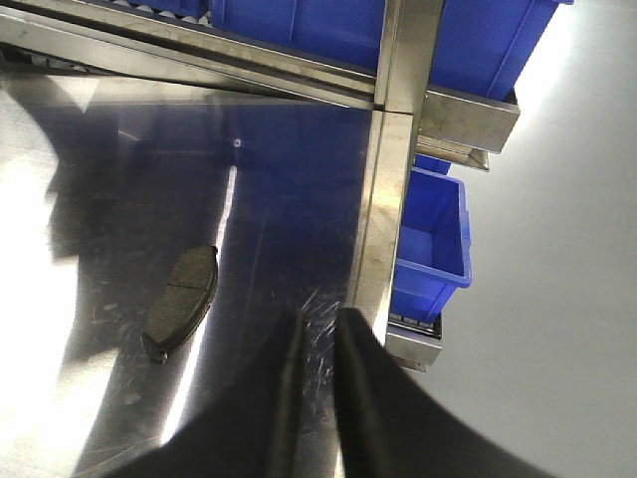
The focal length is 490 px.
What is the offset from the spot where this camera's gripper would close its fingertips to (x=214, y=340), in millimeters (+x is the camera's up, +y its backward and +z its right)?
(-60, -249, -77)

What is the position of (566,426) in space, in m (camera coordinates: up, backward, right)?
(-0.502, -1.202, 0.608)

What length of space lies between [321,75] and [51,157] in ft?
1.170

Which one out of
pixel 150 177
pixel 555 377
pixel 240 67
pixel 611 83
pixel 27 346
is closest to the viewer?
pixel 27 346

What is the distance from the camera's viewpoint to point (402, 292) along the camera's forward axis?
1.167 meters

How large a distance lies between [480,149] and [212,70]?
0.398 metres

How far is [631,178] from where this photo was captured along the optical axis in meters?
1.985

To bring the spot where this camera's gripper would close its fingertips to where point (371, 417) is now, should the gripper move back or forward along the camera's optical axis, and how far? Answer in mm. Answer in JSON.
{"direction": "back", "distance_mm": 29}

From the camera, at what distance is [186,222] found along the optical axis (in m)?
0.465

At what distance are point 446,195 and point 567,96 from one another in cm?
149.9

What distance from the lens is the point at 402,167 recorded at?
1.800ft

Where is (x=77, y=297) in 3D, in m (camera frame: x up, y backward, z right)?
(-0.061, -0.394, -0.192)

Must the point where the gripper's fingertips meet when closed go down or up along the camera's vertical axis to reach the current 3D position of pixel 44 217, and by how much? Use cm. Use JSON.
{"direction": "up", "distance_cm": 3.3}

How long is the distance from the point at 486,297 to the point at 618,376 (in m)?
0.389

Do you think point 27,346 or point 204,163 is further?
point 204,163

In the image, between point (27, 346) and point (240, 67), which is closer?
point (27, 346)

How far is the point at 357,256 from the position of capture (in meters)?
0.443

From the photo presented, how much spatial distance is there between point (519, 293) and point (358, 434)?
5.130ft

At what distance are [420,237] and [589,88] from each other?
1.688 meters

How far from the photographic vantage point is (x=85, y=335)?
1.205ft

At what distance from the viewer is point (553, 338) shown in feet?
4.603

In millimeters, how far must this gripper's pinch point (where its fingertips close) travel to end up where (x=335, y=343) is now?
5

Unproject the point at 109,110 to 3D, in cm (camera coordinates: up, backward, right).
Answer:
(13.8, -61.2, -25.7)

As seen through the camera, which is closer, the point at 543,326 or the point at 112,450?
the point at 112,450

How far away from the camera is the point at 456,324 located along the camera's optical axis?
1.386 metres

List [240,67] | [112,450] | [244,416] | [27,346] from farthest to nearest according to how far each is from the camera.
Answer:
1. [240,67]
2. [27,346]
3. [112,450]
4. [244,416]

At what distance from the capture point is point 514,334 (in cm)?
138.3
